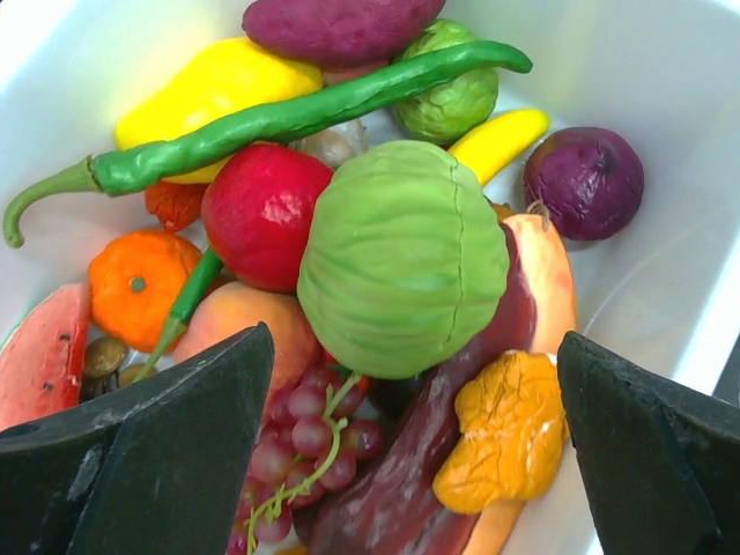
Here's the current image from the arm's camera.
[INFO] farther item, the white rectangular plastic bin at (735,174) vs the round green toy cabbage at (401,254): white rectangular plastic bin
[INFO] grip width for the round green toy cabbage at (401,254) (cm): 8.4
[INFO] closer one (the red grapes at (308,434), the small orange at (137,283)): red grapes
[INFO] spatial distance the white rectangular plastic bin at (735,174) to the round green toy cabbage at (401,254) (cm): 15.9
